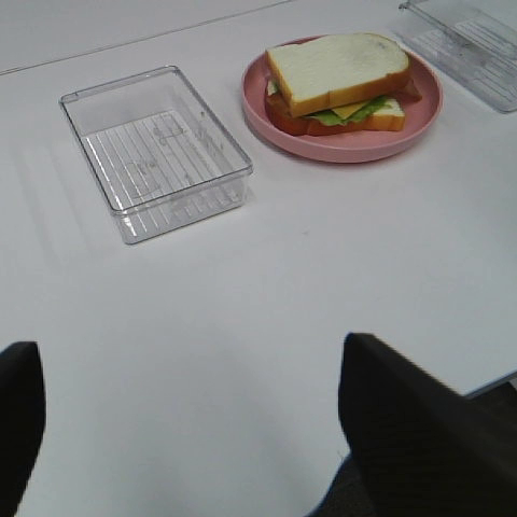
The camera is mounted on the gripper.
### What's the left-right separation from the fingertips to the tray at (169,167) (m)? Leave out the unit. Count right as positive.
-0.012

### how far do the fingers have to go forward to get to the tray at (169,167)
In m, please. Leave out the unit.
0.433

